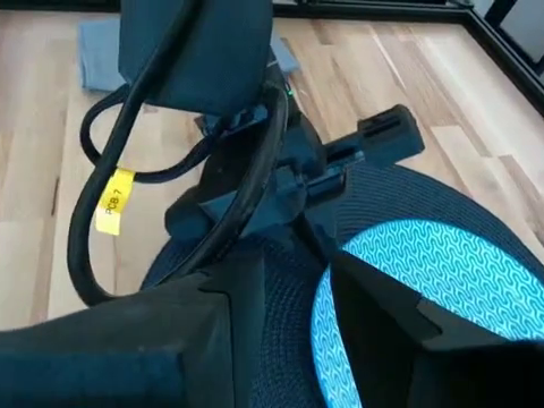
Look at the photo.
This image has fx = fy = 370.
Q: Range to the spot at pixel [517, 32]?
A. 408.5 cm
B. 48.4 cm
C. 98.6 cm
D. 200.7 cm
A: D
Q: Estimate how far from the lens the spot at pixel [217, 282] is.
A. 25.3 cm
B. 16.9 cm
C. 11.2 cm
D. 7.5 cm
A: D
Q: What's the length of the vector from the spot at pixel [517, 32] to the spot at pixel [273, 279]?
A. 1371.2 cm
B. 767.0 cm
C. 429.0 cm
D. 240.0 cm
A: D
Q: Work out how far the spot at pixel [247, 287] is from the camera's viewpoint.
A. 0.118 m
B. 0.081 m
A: B
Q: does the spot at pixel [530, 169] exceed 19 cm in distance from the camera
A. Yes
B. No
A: A
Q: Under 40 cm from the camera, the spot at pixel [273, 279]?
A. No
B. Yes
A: B
